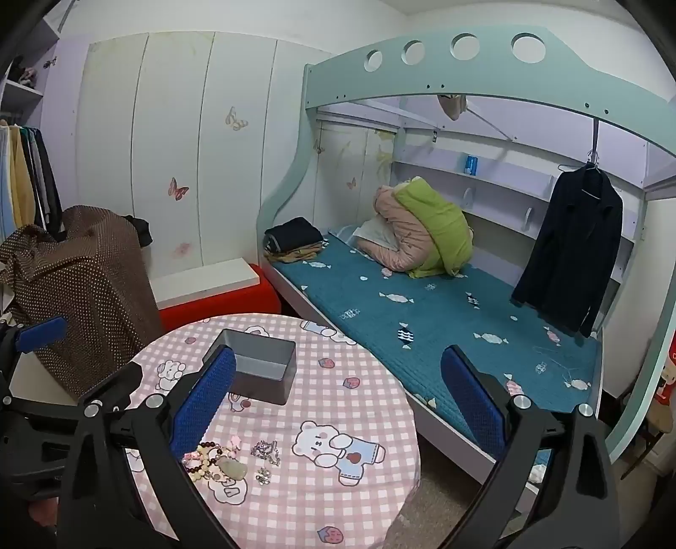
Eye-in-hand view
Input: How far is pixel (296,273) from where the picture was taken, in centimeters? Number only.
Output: 140.3
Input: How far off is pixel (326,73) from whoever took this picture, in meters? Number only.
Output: 1.141
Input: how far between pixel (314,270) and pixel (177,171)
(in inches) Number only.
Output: 38.2
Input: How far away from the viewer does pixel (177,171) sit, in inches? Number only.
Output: 45.5
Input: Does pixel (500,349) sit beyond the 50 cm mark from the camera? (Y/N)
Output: Y
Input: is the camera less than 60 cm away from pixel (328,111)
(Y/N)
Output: N
